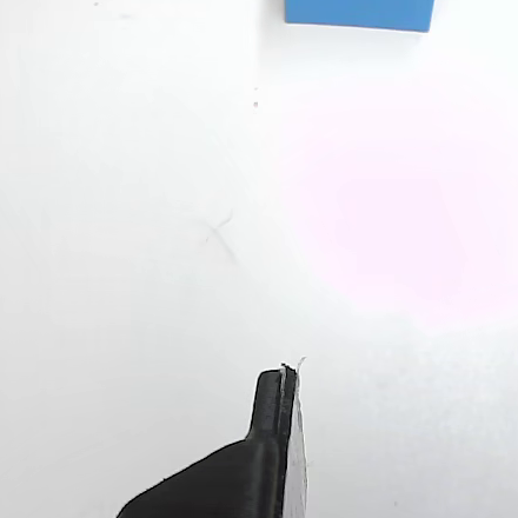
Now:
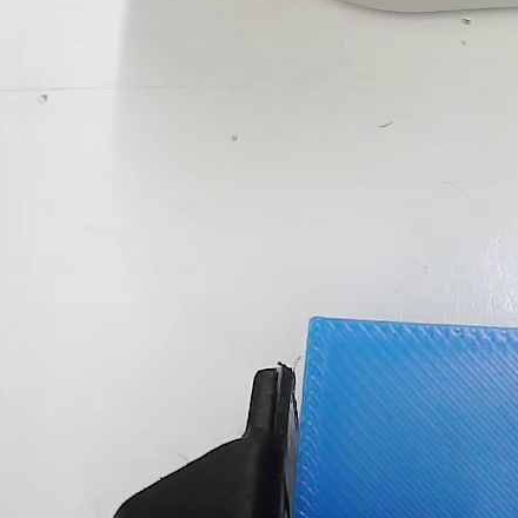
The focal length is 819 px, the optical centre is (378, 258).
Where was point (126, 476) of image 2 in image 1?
[164, 26]
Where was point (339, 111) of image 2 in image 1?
out of view
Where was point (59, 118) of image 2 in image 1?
out of view
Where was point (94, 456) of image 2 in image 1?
[146, 19]
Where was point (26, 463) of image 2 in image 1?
[100, 26]
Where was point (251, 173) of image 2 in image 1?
out of view
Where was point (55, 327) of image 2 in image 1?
out of view
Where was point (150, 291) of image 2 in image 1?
out of view
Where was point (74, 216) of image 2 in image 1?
out of view
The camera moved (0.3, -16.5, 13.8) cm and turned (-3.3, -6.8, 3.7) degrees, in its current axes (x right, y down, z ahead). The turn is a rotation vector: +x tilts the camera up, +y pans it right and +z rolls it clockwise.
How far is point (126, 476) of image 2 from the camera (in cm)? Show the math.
Match in image 1: (164, 26)
Lens distortion: too large to triangulate
Depth by eye ≈ 18.3 cm
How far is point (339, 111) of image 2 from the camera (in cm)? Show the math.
Match in image 1: out of view, so can't triangulate
Depth by eye ≈ 21.2 cm
